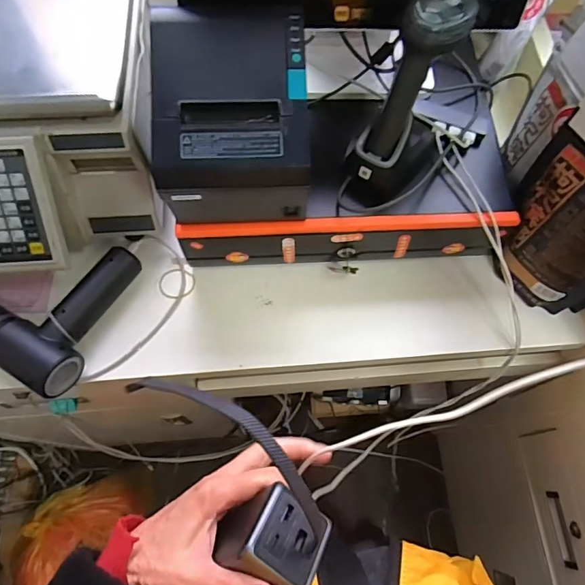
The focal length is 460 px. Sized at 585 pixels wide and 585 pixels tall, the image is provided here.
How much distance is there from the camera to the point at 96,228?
58.0 cm

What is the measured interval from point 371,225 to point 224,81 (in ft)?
0.72

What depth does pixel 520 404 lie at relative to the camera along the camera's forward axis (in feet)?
2.48

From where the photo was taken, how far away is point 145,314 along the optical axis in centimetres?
57.7

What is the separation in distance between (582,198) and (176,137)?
1.348ft

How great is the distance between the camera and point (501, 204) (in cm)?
54.6

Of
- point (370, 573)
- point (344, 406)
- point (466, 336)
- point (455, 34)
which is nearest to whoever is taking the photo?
point (370, 573)

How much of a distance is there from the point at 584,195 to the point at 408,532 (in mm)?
1039

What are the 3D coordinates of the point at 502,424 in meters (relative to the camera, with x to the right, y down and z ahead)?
(0.388, 0.244, 0.819)

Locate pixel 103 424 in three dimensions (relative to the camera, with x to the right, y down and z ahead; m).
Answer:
(-0.397, 0.278, 0.972)

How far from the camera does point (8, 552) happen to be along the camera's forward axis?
1.05 meters

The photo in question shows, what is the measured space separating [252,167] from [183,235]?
132 mm

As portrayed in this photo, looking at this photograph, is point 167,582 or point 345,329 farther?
point 345,329

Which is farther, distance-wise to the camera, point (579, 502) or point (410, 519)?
point (410, 519)

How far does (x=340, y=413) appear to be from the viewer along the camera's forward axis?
3.766ft

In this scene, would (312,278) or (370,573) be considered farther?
(312,278)

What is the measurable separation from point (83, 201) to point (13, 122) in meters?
0.11

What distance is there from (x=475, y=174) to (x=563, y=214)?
12.5 cm

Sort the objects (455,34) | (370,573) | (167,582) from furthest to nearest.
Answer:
(455,34) > (370,573) > (167,582)

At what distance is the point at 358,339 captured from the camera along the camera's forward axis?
24.12 inches

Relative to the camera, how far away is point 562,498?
659mm

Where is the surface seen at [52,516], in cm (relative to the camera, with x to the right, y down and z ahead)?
(-52.5, 49.2, 101.6)

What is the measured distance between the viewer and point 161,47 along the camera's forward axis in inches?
17.05
